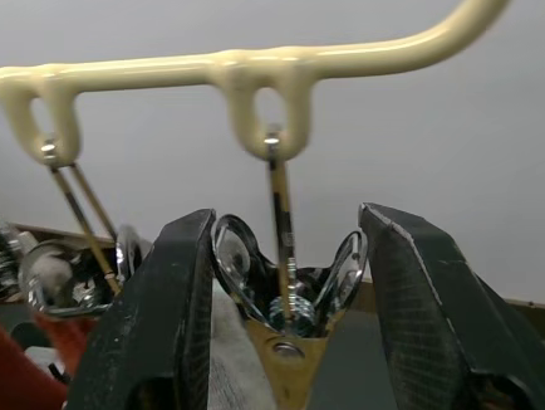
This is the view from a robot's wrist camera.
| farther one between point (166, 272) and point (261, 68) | point (261, 68) |
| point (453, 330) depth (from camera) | 66 mm |
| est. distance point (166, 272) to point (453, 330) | 41 mm |
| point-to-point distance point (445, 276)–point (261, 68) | 56 mm |
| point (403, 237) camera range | 85 mm |
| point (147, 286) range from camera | 73 mm |
